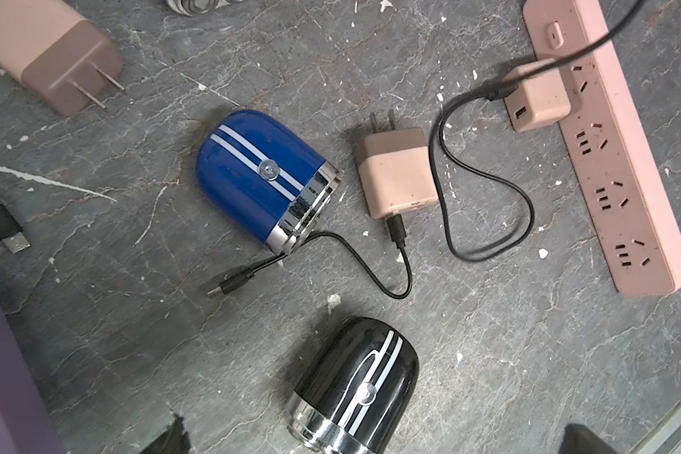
How far are the tips of the gripper jaws from the pink power strip in inches? Around 10.6 inches.
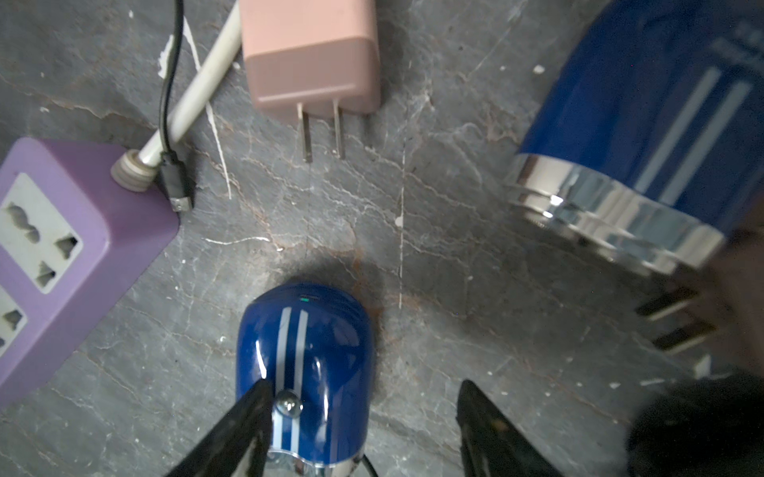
How far are the tips of the gripper jaws from the purple power strip in inches? Around 4.3 inches.
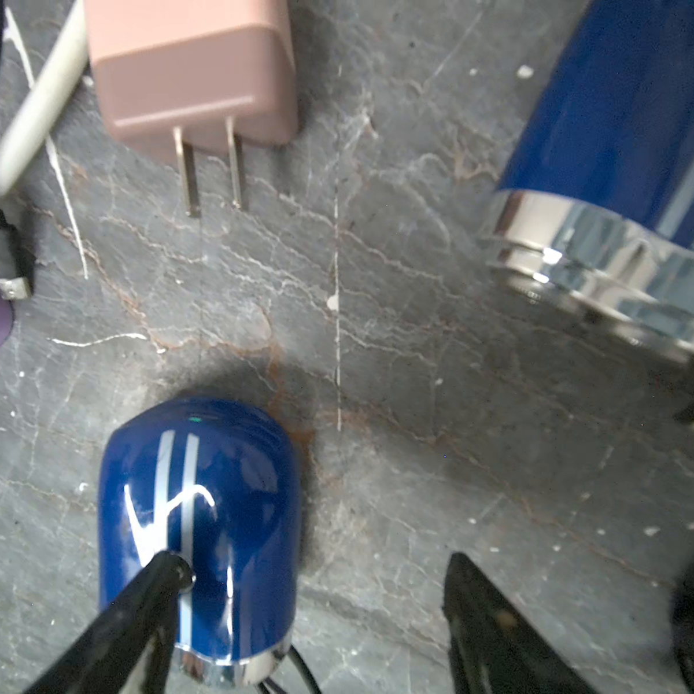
How far are the tips of the gripper jaws from the pink plug adapter at (x=191, y=63) in inches? Around 4.3 inches.
